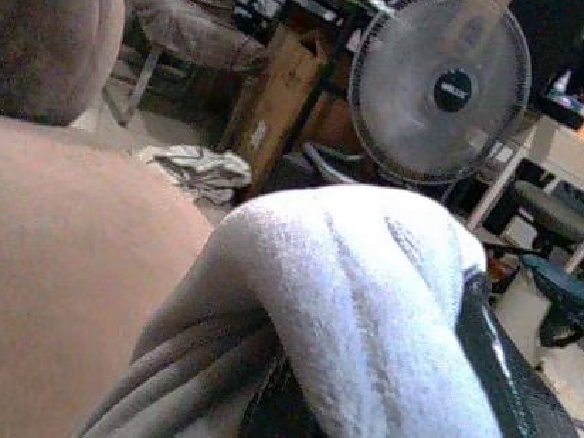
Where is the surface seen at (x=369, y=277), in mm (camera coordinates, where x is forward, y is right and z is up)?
(64, 9, -6)

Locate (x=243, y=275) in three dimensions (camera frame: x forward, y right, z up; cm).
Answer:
(7.6, -0.6, -0.7)

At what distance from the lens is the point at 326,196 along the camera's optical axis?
0.248 ft

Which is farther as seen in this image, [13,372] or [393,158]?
[393,158]

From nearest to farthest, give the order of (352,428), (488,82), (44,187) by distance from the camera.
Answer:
(352,428), (44,187), (488,82)

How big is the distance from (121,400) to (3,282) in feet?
0.951

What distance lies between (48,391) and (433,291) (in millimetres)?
297

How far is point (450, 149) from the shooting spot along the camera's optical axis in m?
1.396

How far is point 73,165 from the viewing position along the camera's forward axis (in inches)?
22.59

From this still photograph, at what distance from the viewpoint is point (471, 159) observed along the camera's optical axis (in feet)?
4.712

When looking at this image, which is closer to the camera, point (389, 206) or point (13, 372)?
point (389, 206)

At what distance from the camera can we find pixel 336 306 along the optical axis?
0.203ft

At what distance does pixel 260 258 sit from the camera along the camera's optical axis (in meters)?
0.069

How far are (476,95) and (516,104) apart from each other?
13.4 cm

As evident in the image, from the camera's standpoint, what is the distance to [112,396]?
0.116 m

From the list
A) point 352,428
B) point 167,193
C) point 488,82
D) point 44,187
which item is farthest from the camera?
point 488,82

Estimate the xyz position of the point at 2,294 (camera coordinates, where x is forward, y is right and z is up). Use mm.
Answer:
(356, -171, -45)

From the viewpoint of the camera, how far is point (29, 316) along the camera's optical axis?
1.149 ft

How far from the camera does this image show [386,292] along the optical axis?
0.063 m

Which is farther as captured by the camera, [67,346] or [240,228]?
[67,346]

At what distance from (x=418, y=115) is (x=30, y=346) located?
44.64 inches

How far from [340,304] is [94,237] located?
43.4 cm

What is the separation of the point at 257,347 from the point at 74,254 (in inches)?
14.28
